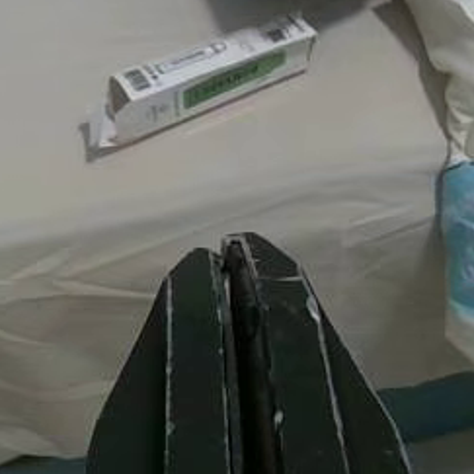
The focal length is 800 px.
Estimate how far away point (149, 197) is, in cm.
47.4
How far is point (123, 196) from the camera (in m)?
0.475
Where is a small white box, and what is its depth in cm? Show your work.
Position in the image: (201, 80)
Edges: (84, 124), (316, 31)
Size in pixels = √((316 − 84)² + (124 − 31)²) = 250 px
Real size ≈ 15.6 cm
Depth = focal length × real size / size in pixels = 800 × 15.6 / 250 = 49.9 cm
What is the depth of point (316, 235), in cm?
47.7
